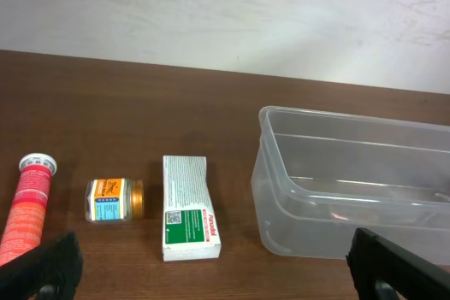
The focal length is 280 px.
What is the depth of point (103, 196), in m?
0.25
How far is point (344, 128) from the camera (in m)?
0.32
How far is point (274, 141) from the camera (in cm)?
25.7
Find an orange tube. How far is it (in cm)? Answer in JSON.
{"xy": [22, 234], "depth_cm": 22.0}
